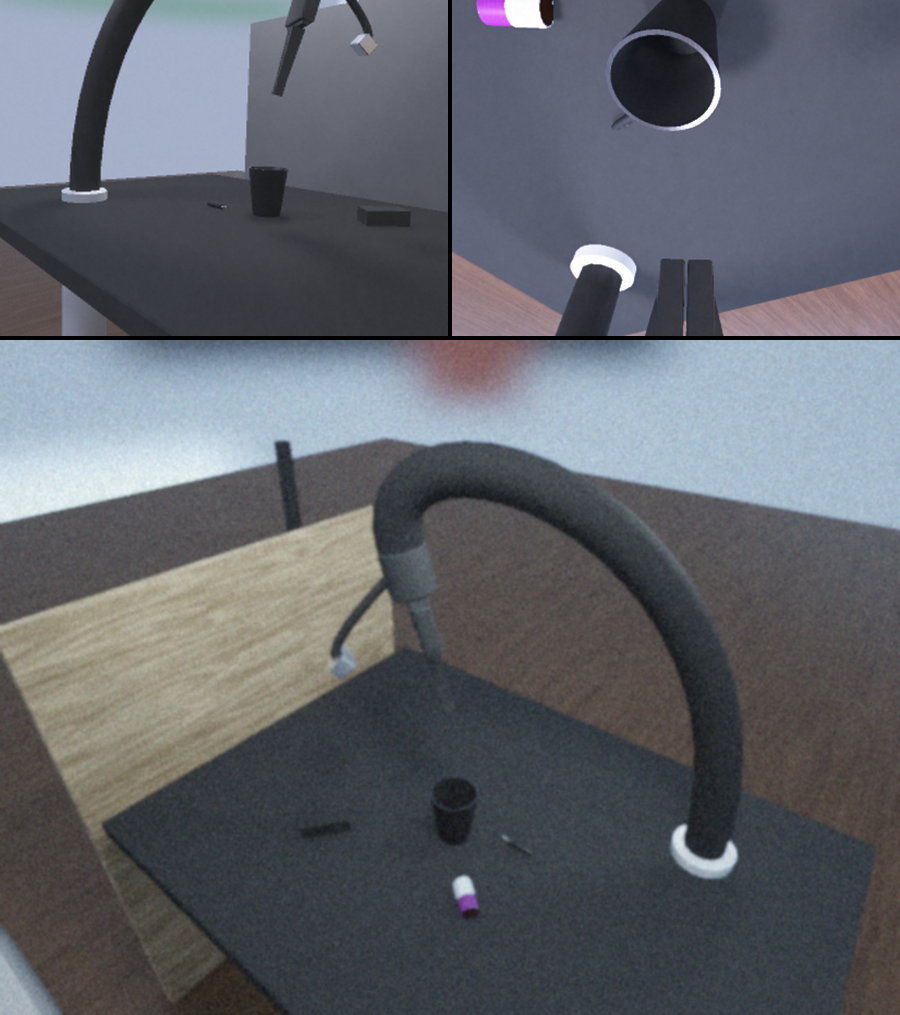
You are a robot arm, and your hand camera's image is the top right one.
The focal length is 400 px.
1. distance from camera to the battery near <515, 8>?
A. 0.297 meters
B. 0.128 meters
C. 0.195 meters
A
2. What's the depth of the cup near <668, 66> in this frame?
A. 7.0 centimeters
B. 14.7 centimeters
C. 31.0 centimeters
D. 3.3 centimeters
C
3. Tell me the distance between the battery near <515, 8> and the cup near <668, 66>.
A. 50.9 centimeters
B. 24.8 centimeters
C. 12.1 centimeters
C
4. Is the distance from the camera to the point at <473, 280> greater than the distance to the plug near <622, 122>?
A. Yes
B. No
A
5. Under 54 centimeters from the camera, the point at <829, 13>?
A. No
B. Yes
B
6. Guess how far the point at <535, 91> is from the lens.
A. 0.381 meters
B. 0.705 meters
A
